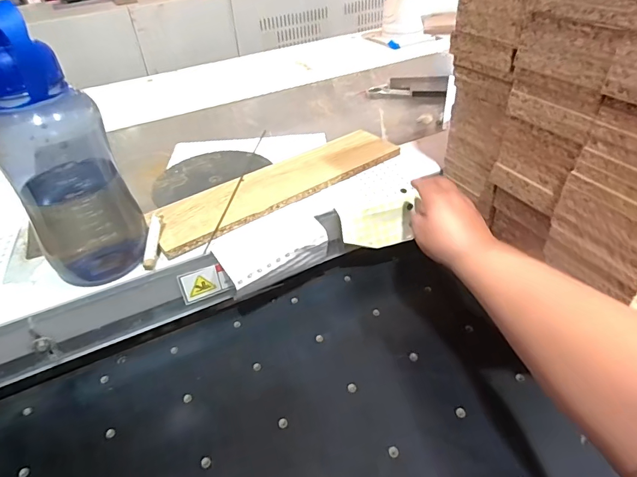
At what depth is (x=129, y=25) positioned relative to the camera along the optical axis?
175.7 centimetres

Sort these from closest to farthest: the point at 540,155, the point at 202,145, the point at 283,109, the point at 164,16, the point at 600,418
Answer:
the point at 600,418 < the point at 540,155 < the point at 202,145 < the point at 283,109 < the point at 164,16

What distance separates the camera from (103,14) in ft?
5.47

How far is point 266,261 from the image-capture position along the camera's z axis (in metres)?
0.49

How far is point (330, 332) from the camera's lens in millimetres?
520

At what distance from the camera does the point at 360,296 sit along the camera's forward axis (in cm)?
56.3

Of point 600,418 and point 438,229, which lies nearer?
point 600,418

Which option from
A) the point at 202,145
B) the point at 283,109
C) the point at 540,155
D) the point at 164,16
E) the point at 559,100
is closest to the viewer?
the point at 559,100

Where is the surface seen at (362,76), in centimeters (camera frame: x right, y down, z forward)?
(9.4, -35.4, 89.8)

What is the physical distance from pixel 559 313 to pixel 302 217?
298 millimetres

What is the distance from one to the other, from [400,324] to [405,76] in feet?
1.86

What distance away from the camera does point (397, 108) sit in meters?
0.76

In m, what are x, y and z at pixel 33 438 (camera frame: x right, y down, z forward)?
(-0.300, 0.210, 0.426)

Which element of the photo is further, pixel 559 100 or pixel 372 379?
pixel 372 379

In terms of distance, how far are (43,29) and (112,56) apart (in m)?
0.28

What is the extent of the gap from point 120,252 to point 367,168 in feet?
1.15

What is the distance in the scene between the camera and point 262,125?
731mm

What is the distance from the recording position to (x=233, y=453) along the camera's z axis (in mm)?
409

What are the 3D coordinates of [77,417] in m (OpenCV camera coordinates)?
(-0.260, 0.193, 0.439)

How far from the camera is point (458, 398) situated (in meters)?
0.45

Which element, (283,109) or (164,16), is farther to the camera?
(164,16)

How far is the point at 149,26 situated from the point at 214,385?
1876mm

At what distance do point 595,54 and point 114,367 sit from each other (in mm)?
586
